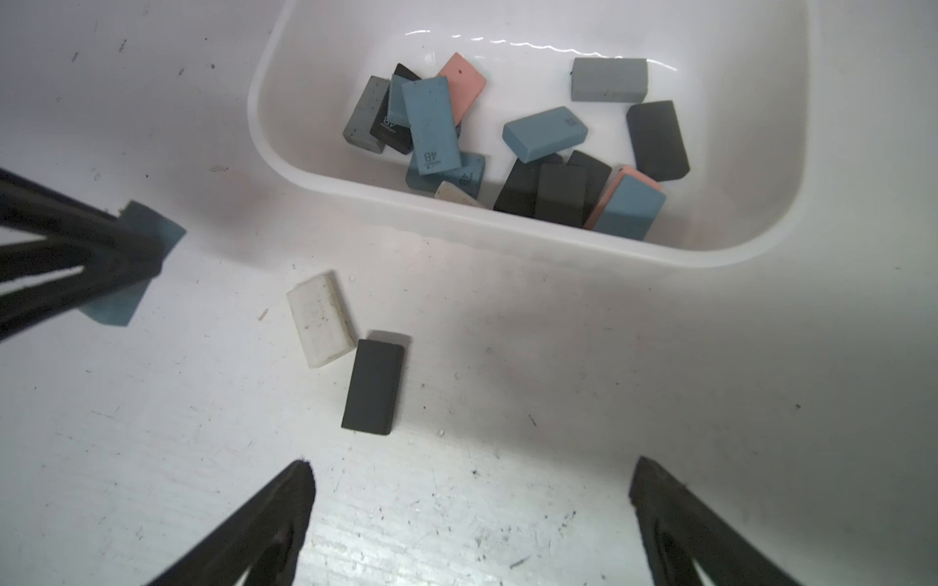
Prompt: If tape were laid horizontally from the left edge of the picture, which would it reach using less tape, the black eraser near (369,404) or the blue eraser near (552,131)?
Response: the black eraser

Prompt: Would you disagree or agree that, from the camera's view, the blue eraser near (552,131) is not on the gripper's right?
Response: disagree

